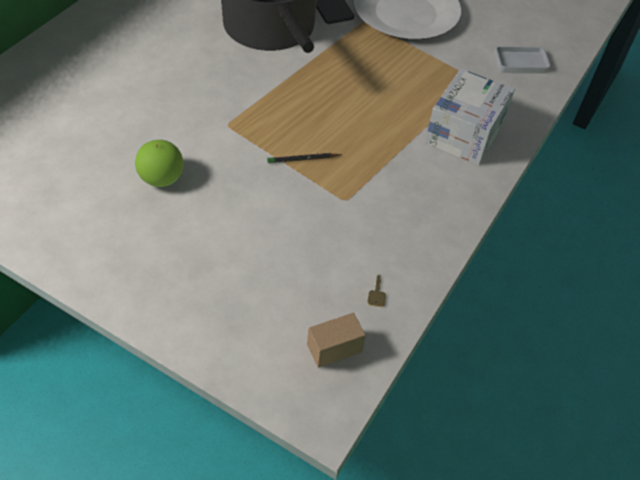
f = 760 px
The camera depth at the key seen at (377, 295) is 3.9 ft.
The point at (419, 143) lies at a distance from the point at (446, 116) of about 0.3 ft.
Of the tray seen at (521, 59) and the box seen at (335, 339), the one with the larger depth is the tray.
Measured from the camera, the point at (299, 415) is 3.5 ft away.
The point at (633, 15) sits 7.1 ft from the camera.
The Euclidean distance from the box seen at (335, 339) to the tray seen at (521, 59) measures 2.7 ft.
The camera is separated from the point at (253, 38) by 5.0 ft.
distance from the key seen at (377, 295) to the point at (633, 15) is roughly 4.8 ft
